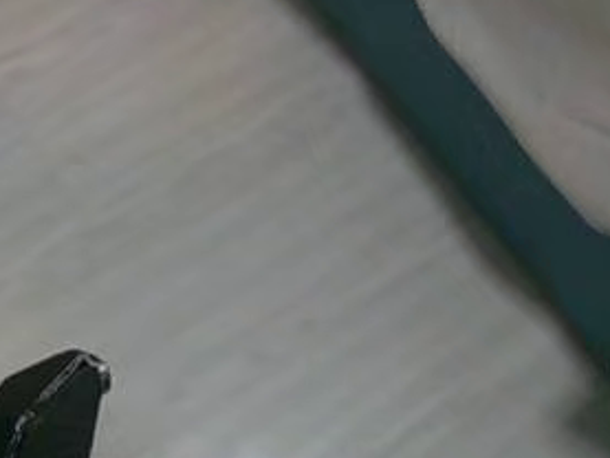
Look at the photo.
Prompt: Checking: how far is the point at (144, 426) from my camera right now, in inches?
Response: Around 28.9 inches.

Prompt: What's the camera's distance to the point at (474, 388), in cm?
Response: That's 77.9 centimetres.

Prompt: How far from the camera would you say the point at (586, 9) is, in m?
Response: Maybe 0.553 metres.

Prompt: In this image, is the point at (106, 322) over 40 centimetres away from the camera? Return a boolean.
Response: True

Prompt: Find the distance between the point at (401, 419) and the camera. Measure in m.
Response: About 0.757 metres from the camera.

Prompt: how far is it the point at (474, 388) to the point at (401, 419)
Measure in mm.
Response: They're about 73 millimetres apart.

